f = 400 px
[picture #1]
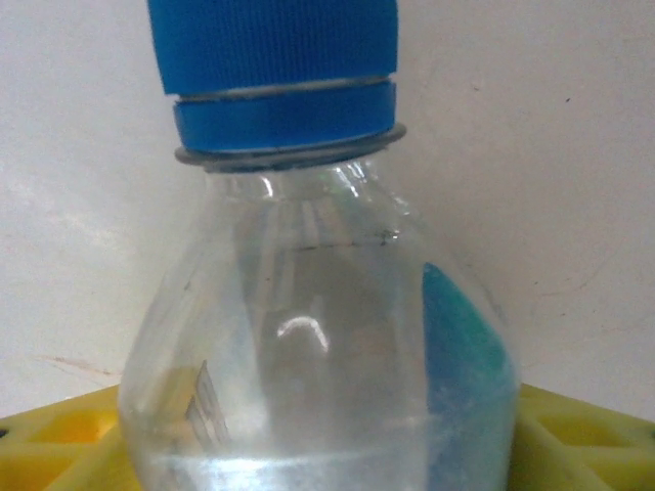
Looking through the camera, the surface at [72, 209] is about 0.084 m away.
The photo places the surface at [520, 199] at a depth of 0.091 m.
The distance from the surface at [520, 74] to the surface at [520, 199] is 0.027 m.
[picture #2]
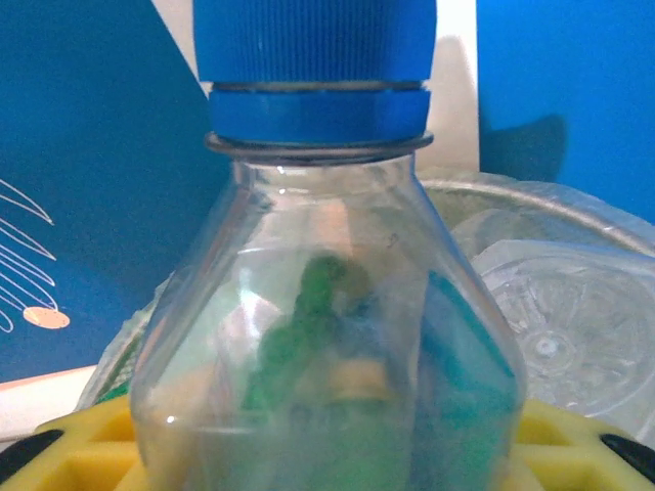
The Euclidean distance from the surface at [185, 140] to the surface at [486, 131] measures 0.157 m.
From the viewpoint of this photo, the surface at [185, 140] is 0.208 m away.
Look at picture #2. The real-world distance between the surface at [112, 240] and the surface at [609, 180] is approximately 0.315 m.
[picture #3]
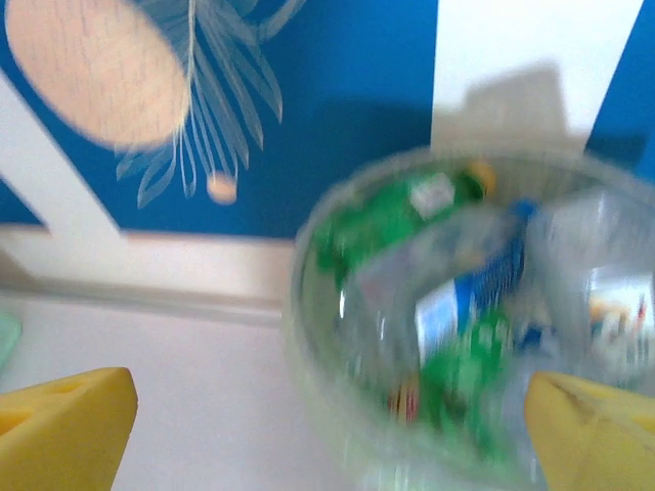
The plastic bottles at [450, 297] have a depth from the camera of 0.217 m.
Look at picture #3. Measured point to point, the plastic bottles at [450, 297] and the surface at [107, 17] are 0.347 m apart.
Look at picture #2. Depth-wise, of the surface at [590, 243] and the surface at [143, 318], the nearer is the surface at [590, 243].
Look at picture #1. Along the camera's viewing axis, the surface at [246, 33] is 0.063 m out.
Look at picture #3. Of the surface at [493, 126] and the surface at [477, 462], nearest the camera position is the surface at [477, 462].
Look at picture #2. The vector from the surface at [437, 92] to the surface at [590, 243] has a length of 0.096 m.
